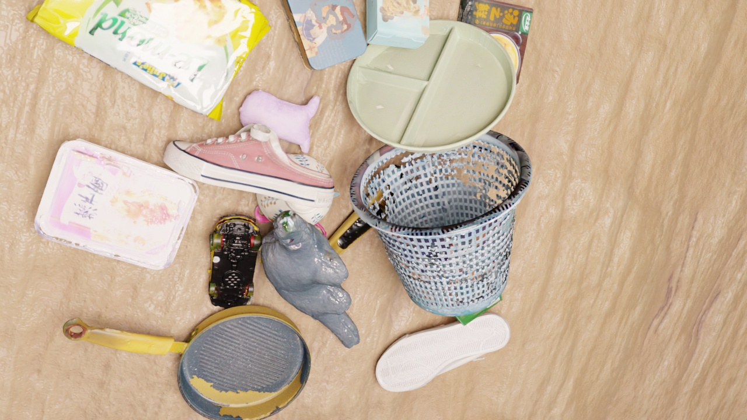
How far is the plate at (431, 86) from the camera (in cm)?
73.5
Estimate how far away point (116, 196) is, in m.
0.68
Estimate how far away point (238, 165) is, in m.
0.65
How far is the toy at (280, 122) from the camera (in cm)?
75.2
